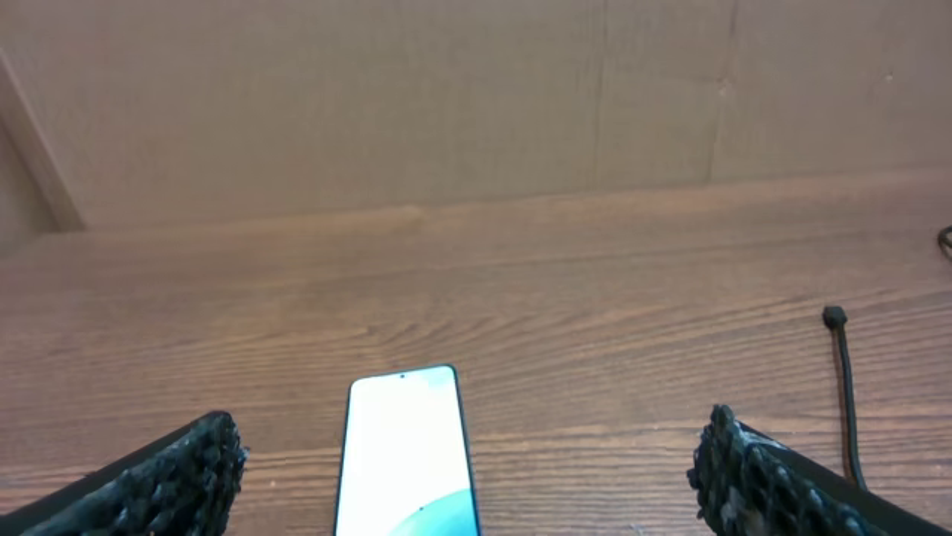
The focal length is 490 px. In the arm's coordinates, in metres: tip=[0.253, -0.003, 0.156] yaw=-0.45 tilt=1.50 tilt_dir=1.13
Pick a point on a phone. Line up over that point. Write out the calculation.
Phone: at (406, 447)
Going straight down, the gripper lands: below the picture
Gap right in the picture ≈ -0.050 m
Gap up in the picture ≈ 0.128 m
Picture right, in the arm's axes = (cos(yaw), sin(yaw)) = (cos(-0.45), sin(-0.45)) = (0.900, -0.435)
Picture up, in the arm's axes = (-sin(yaw), cos(yaw)) = (0.435, 0.900)
Move = gap right * picture right + gap up * picture up = -0.050 * (0.900, -0.435) + 0.128 * (0.435, 0.900) = (0.011, 0.137) m
New position = tip + move = (0.253, -0.003) + (0.011, 0.137) = (0.264, 0.134) m
Distance to move = sqrt(0.011^2 + 0.137^2) = 0.137 m
Already lined up (within 0.02 m)? 0.137 >= 0.02, so no
